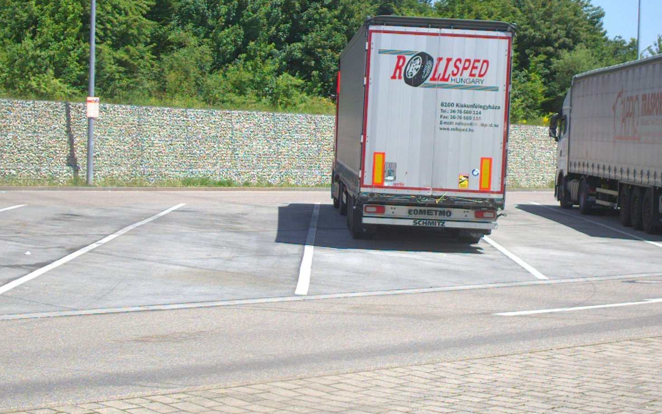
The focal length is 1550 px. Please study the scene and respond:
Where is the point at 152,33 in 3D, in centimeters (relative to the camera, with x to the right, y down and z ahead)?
(-614, -593, 5308)

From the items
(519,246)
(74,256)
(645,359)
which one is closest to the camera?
(645,359)

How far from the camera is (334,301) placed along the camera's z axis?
60.0 feet

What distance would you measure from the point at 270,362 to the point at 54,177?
3640 centimetres

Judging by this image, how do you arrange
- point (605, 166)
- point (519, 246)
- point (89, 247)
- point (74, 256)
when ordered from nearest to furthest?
point (74, 256), point (89, 247), point (519, 246), point (605, 166)

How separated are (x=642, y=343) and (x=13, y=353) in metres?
5.07

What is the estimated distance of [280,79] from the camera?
57.6m

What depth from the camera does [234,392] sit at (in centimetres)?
934

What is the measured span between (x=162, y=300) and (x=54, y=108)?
30.9 metres

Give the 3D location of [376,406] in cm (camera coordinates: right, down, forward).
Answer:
(27, 118, 921)

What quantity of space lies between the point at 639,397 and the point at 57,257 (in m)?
14.2

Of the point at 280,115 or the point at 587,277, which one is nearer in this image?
the point at 587,277

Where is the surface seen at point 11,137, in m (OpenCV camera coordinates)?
(-9.62, -2.08, 46.52)

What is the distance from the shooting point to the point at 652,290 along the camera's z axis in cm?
2024

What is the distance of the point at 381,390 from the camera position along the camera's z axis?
972 centimetres

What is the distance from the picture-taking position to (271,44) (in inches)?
2257

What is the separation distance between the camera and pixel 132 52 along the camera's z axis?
173ft

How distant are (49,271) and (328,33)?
131 ft

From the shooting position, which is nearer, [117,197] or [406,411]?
[406,411]

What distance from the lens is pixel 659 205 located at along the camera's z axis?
3522 centimetres

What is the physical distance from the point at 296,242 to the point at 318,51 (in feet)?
108

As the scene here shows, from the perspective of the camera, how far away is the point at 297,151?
54.8 meters

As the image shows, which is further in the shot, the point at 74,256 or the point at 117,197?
the point at 117,197
